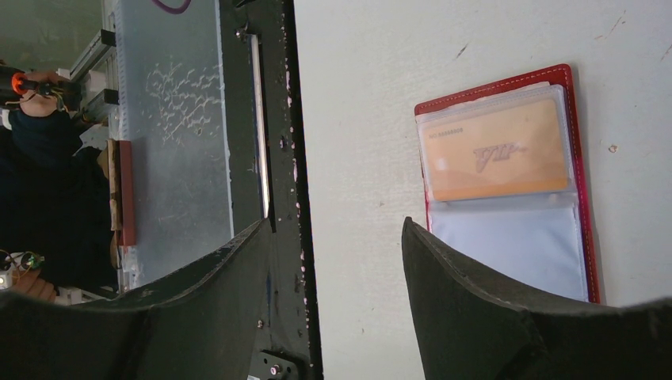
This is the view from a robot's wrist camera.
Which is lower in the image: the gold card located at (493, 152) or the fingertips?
The fingertips are lower in the image.

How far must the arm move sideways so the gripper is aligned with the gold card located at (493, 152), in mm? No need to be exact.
I'd say 104 mm to the right.

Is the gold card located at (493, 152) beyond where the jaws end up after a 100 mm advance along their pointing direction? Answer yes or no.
No

